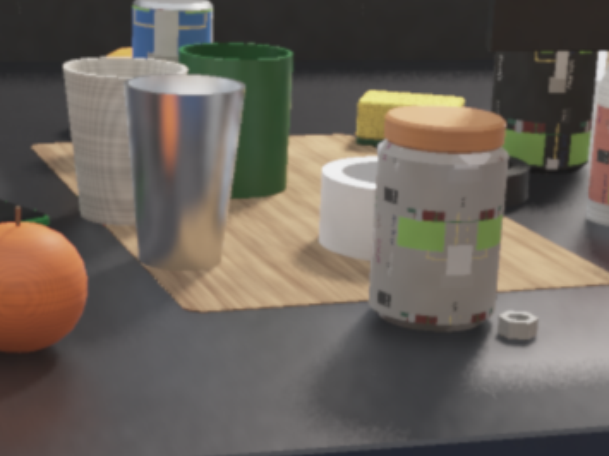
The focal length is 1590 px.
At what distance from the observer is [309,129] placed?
1.442 meters

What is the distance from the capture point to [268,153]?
1173 mm

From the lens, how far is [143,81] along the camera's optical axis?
3.281ft

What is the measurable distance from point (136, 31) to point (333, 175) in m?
0.332

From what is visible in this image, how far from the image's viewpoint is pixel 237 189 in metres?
1.170

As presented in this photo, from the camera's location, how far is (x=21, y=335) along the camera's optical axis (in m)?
0.802

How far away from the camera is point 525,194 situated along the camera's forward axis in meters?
1.207

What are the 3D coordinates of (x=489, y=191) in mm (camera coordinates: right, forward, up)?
(102, 876, 20)

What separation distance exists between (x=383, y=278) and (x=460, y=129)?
3.83 inches

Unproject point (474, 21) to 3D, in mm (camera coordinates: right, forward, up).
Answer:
(201, 1885, 244)

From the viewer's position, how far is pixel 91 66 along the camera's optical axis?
111.3 cm

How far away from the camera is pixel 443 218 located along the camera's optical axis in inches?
34.27

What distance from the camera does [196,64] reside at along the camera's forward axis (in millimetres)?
1156

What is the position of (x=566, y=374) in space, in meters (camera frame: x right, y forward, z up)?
(0.138, 0.838, -0.077)
